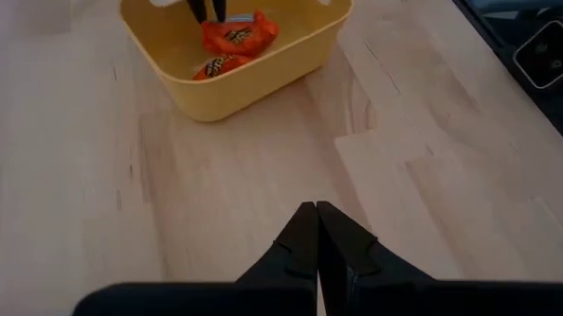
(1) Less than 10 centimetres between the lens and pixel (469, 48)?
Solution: No
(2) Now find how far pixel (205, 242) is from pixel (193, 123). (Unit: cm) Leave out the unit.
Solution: 9.2
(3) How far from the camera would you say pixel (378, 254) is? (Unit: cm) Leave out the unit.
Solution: 6.7
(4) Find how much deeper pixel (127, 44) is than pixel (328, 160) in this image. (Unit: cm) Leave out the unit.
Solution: 3.6
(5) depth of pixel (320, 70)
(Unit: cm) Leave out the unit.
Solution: 27.1
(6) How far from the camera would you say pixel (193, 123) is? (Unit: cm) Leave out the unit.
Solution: 23.6
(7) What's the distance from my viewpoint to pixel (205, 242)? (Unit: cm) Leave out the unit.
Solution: 19.6
